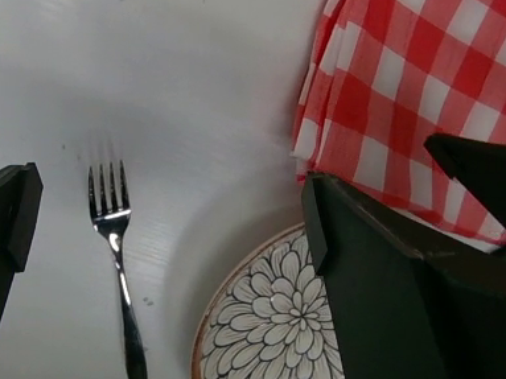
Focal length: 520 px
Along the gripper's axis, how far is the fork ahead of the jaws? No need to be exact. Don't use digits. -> Eight centimetres
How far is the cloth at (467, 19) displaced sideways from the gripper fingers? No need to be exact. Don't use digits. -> Right twenty-one centimetres
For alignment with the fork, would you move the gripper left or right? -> Left
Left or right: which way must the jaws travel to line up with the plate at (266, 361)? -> Right
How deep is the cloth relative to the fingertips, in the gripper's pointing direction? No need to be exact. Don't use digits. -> Twenty-two centimetres
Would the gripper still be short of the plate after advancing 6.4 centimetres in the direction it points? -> No
